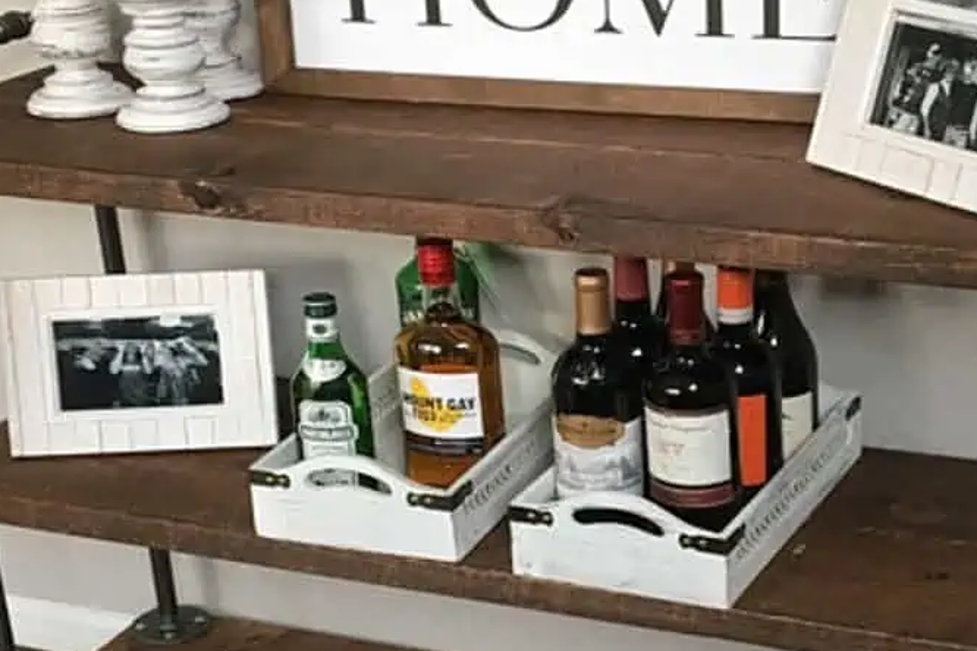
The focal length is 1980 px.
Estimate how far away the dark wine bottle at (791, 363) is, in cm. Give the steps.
Edges: (762, 270), (797, 449)
Actual size: about 16.5 cm
Size in pixels = sqrt((797 - 762)^2 + (449 - 270)^2) = 182 px
Distance = focal length * actual size / size in pixels = 1980 * 16.5 / 182 = 179.5 cm
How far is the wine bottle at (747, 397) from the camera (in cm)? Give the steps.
Edges: (728, 266), (765, 484)
Actual size: about 18.9 cm
Size in pixels = sqrt((765 - 728)^2 + (484 - 266)^2) = 221 px
Distance = focal length * actual size / size in pixels = 1980 * 18.9 / 221 = 169.3 cm
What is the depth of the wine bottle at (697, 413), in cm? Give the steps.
Edges: (680, 267), (694, 524)
Actual size: about 21.3 cm
Size in pixels = sqrt((694 - 680)^2 + (524 - 267)^2) = 257 px
Distance = focal length * actual size / size in pixels = 1980 * 21.3 / 257 = 164.1 cm
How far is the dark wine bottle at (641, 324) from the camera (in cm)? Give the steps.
Edges: (616, 257), (647, 374)
Actual size: about 10.4 cm
Size in pixels = sqrt((647 - 616)^2 + (374 - 257)^2) = 121 px
Distance = focal length * actual size / size in pixels = 1980 * 10.4 / 121 = 170.2 cm
